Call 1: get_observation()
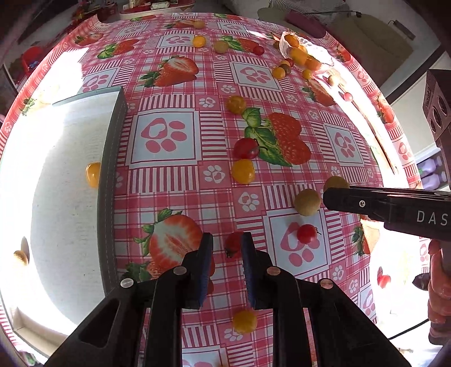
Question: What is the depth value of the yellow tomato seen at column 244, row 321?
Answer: 11.4 centimeters

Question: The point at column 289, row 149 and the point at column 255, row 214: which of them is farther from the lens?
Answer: The point at column 289, row 149

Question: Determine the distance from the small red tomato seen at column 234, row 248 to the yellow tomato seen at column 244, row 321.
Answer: 6.6 centimeters

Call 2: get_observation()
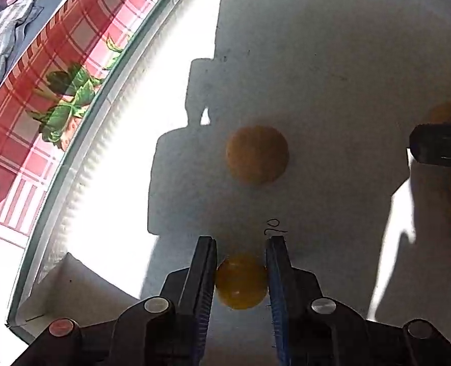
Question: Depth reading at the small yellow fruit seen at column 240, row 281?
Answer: 11.3 centimeters

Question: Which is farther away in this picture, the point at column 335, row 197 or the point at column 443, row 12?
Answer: The point at column 443, row 12

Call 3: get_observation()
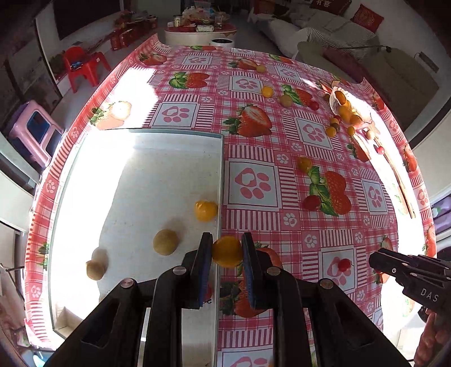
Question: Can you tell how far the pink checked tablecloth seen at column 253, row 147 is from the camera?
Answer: 24.9 centimeters

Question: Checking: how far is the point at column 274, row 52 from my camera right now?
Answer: 146.5 centimeters

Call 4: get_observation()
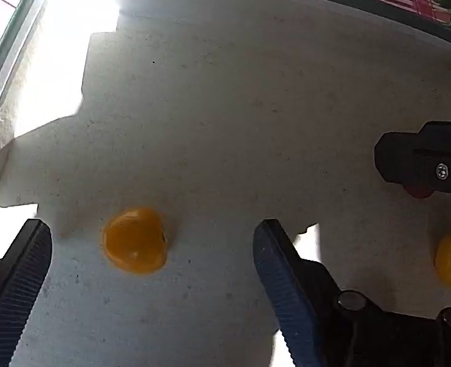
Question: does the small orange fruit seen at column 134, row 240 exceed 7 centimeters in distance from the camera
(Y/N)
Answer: Y

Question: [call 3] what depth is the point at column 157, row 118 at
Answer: 25.7 centimeters

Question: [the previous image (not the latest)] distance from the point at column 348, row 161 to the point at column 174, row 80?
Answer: 39.4 centimeters

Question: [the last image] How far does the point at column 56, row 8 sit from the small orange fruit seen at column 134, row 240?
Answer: 11.0 centimeters

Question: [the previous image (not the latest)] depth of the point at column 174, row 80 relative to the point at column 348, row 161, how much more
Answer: 4.2 centimeters

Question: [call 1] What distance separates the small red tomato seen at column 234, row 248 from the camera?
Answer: 14.3 centimeters

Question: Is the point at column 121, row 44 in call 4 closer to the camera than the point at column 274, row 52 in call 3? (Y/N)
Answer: Y

